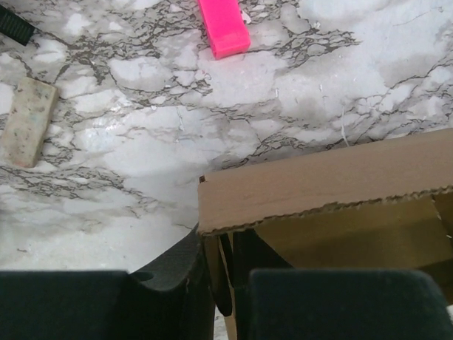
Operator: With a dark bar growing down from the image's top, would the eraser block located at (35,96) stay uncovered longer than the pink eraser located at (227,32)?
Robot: Yes.
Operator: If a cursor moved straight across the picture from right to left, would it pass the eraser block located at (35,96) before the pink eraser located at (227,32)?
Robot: No.
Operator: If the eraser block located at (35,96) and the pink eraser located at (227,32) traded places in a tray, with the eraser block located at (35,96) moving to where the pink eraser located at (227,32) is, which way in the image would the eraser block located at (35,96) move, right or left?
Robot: Right.
